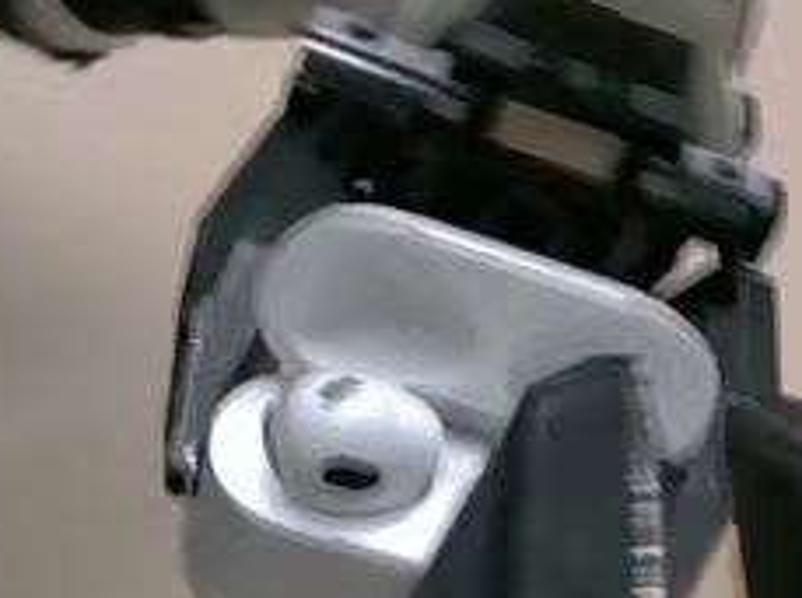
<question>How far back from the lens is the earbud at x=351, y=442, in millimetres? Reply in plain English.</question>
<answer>In this image, the depth of the earbud at x=351, y=442 is roughly 149 mm.</answer>
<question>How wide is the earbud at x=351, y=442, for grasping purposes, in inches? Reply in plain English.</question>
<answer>The earbud at x=351, y=442 measures 0.7 in across.</answer>
